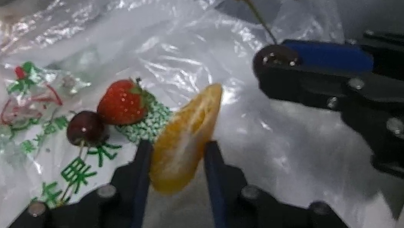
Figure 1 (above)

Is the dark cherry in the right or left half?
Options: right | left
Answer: left
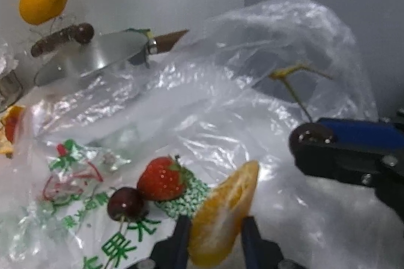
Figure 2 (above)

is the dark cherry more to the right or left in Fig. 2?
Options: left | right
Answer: left
